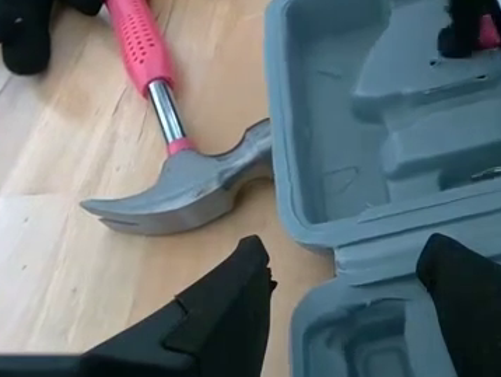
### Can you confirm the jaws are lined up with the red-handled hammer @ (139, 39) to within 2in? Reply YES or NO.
NO

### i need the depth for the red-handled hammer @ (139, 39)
About 7.9in

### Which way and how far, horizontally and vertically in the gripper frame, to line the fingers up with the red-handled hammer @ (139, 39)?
3.6in left; 1.9in up

